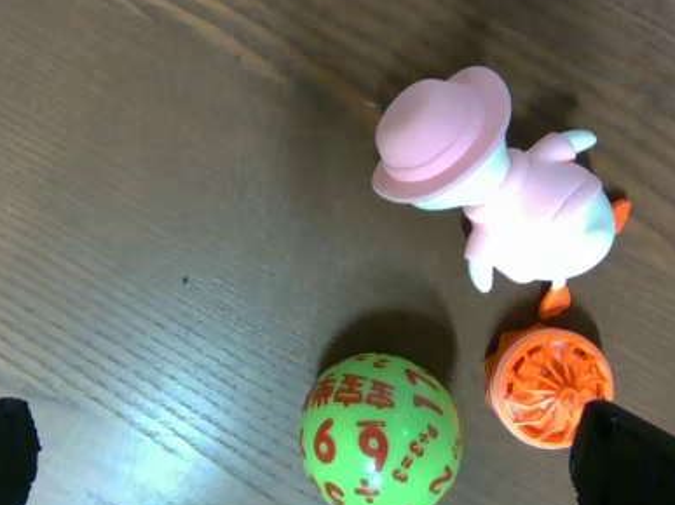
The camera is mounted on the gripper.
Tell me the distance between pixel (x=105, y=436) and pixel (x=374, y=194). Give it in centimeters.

approx 17.3 centimeters

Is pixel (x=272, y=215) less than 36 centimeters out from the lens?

yes

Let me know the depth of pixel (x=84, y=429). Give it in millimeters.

Looks like 266 millimeters.

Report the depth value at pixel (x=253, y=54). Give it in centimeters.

Roughly 26.3 centimeters.

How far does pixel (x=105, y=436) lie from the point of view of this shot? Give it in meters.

Pixel (x=105, y=436) sits about 0.266 meters away.

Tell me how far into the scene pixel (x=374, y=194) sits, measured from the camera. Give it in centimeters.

26.9 centimeters or so.

